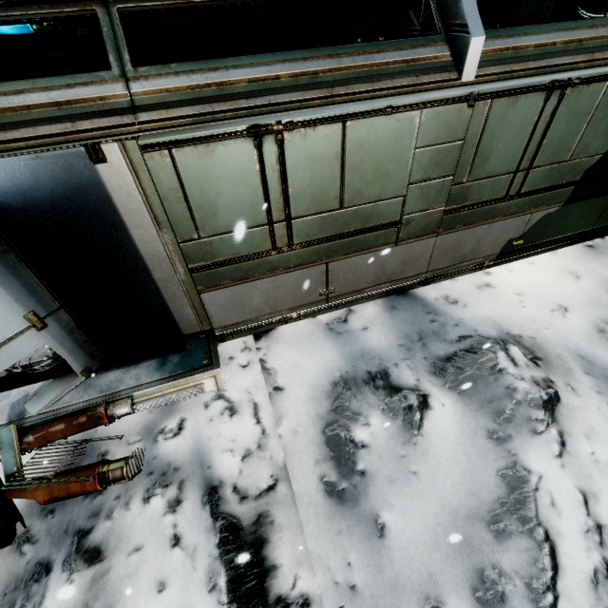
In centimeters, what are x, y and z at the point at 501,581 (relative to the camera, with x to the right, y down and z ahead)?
(176, 248, 271)

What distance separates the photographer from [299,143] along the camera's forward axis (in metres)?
3.17

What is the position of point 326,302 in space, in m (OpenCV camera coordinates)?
(0.36, -0.02, 4.90)

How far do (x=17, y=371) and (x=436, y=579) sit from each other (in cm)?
577

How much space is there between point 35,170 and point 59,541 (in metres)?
3.54

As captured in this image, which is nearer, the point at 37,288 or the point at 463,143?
the point at 37,288

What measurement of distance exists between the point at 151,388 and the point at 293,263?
2512 mm

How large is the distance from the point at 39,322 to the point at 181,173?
7.85ft

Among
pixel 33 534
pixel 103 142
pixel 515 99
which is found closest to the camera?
pixel 103 142

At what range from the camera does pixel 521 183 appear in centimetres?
450

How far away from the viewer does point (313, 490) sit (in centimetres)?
357

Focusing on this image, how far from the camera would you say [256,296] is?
14.3ft

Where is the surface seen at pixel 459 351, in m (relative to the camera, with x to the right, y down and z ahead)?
(2.14, 0.66, 4.19)

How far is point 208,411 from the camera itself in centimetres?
394

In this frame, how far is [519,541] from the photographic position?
2.83 m

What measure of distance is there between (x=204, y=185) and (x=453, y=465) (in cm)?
403

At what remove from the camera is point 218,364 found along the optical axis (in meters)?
4.23

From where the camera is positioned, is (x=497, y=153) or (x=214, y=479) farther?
(x=497, y=153)

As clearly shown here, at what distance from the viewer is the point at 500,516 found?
9.82ft

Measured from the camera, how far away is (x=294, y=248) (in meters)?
4.02

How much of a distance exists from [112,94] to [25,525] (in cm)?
447

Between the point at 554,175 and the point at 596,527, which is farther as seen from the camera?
the point at 554,175

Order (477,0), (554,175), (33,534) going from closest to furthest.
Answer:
1. (33,534)
2. (554,175)
3. (477,0)
